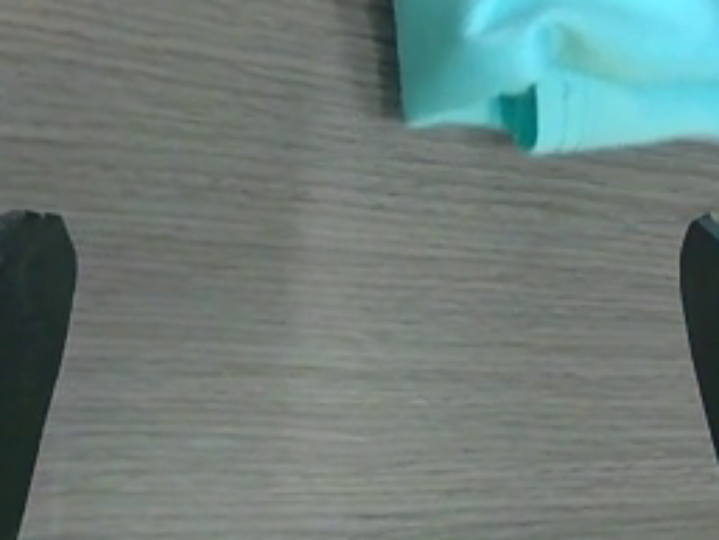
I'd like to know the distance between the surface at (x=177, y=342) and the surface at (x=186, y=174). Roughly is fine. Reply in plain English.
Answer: The surface at (x=177, y=342) and the surface at (x=186, y=174) are 0.04 m apart.
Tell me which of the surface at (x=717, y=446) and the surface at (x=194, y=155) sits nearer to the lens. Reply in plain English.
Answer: When the surface at (x=717, y=446) and the surface at (x=194, y=155) are compared by distance to the camera, the closer is the surface at (x=717, y=446).
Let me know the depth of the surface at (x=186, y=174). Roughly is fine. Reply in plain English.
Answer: The camera sees the surface at (x=186, y=174) at a depth of 0.25 m.
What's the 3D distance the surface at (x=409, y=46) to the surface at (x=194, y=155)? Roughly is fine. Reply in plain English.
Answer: The Euclidean distance from the surface at (x=409, y=46) to the surface at (x=194, y=155) measures 0.06 m.
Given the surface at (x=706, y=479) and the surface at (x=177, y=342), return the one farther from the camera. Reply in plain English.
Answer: Of the surface at (x=706, y=479) and the surface at (x=177, y=342), the camera is farther from the surface at (x=706, y=479).
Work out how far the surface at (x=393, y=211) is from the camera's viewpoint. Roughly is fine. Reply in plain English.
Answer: By my estimate, the surface at (x=393, y=211) is 0.27 m from the camera.
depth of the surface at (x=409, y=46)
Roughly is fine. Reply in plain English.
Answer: The distance from the camera to the surface at (x=409, y=46) comes out to 0.26 m.
